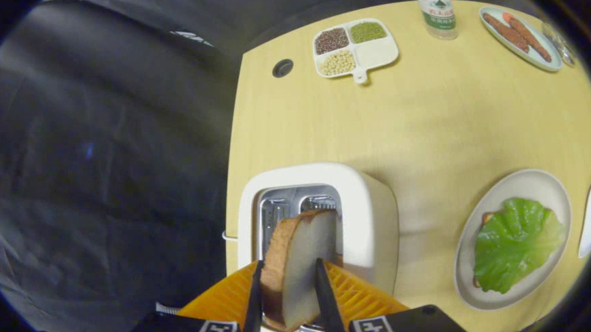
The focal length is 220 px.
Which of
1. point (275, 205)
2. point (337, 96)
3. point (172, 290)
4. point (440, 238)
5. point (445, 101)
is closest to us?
point (275, 205)

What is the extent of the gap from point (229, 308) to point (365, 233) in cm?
9.9

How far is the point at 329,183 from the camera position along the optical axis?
15.7 centimetres

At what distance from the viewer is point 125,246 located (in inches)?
17.66

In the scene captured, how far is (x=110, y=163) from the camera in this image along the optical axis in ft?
1.400

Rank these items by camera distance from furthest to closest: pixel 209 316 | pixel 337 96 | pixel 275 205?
pixel 337 96 > pixel 275 205 > pixel 209 316

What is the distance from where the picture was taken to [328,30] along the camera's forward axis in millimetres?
399

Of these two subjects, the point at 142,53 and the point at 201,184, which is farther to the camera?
the point at 201,184

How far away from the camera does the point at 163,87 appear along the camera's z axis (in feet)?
1.671

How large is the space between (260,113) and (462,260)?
0.470m

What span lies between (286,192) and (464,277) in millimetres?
257

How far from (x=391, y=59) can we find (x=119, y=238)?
0.786 m

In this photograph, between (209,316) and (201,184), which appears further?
(201,184)

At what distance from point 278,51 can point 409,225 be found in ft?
1.711

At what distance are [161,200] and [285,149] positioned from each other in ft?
1.362

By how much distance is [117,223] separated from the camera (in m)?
0.438

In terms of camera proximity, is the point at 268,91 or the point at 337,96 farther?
the point at 268,91

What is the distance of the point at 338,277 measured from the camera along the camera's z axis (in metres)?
0.112

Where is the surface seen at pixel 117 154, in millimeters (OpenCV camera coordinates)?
(-461, -43, 441)

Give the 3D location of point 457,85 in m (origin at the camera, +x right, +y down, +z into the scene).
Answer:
(0.250, -0.147, 0.254)

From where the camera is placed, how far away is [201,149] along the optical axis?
633mm

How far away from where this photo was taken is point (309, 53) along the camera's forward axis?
0.433 m

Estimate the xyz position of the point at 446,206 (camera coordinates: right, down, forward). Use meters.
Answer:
(0.198, 0.058, 0.237)
